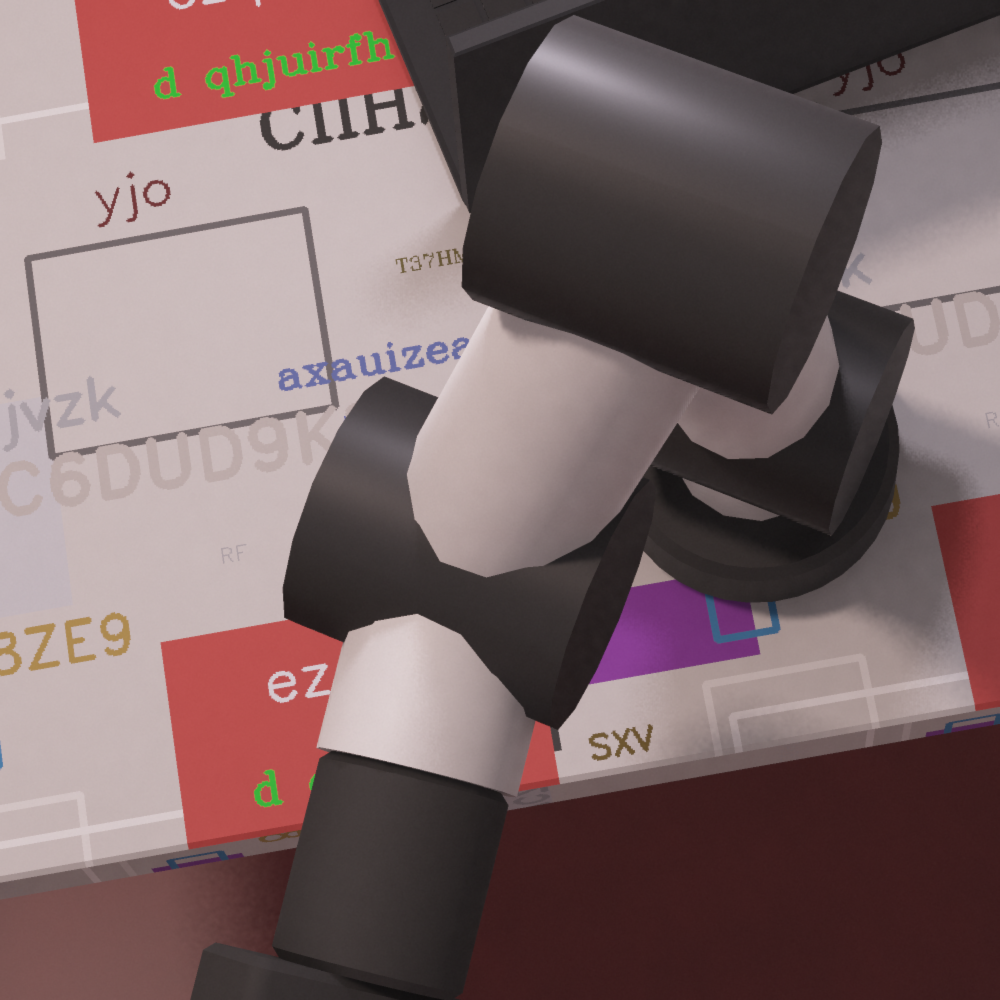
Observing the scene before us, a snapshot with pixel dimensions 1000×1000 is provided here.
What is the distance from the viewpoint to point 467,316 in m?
1.299

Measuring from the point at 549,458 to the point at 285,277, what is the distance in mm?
400

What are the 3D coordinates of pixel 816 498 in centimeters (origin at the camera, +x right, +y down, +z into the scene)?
(11.1, -0.1, 114.6)

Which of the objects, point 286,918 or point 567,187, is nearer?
point 567,187

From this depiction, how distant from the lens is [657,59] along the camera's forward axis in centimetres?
87.8

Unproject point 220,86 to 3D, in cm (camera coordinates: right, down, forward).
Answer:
(-11.4, -16.9, 133.9)

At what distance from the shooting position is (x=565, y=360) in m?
0.902

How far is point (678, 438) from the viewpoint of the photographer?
3.785 ft

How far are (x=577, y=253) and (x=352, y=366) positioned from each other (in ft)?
1.437

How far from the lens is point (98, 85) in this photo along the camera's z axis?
1343 mm

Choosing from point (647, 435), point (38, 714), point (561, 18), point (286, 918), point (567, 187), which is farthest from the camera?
point (38, 714)

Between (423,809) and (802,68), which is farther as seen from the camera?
(802,68)

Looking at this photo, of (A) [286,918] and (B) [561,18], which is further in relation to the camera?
(B) [561,18]

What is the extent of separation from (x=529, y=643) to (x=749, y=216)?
0.178 m

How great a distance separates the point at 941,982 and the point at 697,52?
872mm

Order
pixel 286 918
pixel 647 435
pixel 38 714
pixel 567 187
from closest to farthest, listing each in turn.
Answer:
1. pixel 567 187
2. pixel 647 435
3. pixel 286 918
4. pixel 38 714

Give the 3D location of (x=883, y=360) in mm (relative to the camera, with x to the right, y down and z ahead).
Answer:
(133, -48, 1136)

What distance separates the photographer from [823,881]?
1965mm

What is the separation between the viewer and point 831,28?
125.4cm

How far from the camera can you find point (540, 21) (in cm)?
112.5

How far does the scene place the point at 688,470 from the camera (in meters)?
1.167

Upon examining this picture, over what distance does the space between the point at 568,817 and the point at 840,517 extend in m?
0.831

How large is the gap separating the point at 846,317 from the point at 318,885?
303mm
